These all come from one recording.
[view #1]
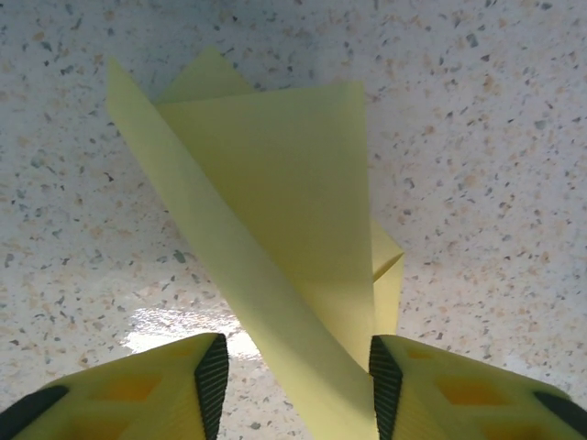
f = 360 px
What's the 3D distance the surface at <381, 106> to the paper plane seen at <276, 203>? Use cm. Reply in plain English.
About 4.8 cm apart.
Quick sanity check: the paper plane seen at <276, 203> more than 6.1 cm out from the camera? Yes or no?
yes
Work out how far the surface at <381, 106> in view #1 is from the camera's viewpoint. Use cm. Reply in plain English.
About 12.1 cm.
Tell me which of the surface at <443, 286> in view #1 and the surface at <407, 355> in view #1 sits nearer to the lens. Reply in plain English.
It looks like the surface at <407, 355> in view #1 is nearer.
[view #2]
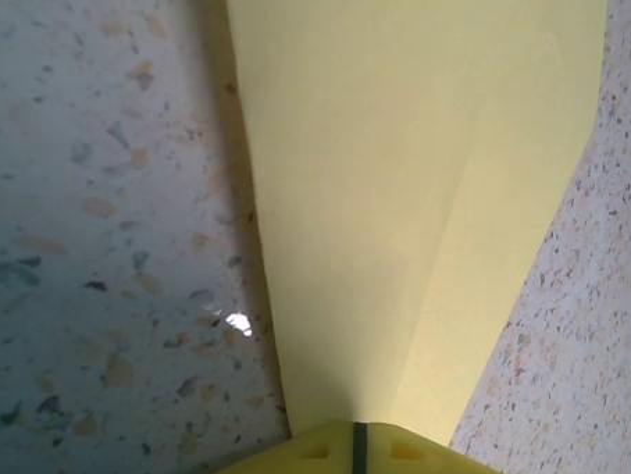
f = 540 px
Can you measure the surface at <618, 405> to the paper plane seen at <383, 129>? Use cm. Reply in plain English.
Best guess: 16.4 cm.
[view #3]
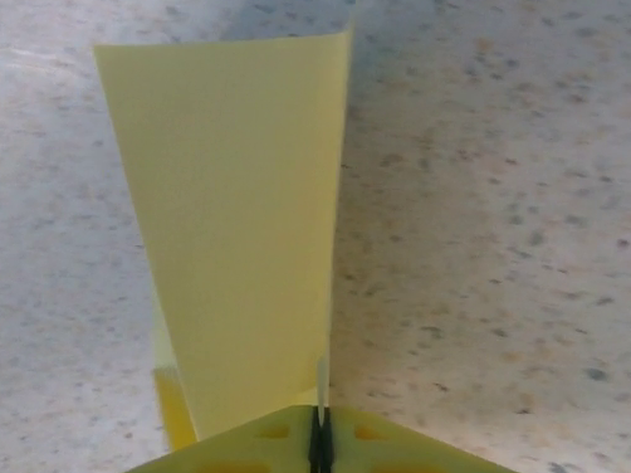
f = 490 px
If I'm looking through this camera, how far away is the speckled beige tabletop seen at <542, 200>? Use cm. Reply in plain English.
Around 12.2 cm.
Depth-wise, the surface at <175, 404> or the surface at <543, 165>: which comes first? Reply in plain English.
Looks like the surface at <543, 165>.
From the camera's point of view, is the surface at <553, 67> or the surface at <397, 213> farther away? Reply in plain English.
The surface at <397, 213> is further away.
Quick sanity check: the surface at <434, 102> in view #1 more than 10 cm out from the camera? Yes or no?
yes
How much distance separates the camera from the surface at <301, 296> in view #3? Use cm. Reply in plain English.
That's 14.8 cm.
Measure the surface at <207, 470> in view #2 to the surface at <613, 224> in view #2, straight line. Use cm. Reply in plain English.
~13.7 cm
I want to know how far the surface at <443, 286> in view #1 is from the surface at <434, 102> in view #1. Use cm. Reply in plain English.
Around 6.9 cm.
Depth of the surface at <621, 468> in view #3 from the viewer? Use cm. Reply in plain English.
Roughly 11.3 cm.
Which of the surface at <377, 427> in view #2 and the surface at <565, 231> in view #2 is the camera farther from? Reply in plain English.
The surface at <565, 231> in view #2 is more distant.
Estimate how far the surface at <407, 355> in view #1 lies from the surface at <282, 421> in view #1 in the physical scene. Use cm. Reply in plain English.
Looks like 8.6 cm.
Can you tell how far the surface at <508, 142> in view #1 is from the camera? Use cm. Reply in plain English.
Close to 12.9 cm.
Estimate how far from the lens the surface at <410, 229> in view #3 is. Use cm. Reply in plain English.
Roughly 14.1 cm from the viewpoint.
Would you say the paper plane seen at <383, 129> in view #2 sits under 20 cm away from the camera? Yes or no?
yes
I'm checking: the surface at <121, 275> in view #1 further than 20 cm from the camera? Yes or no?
no
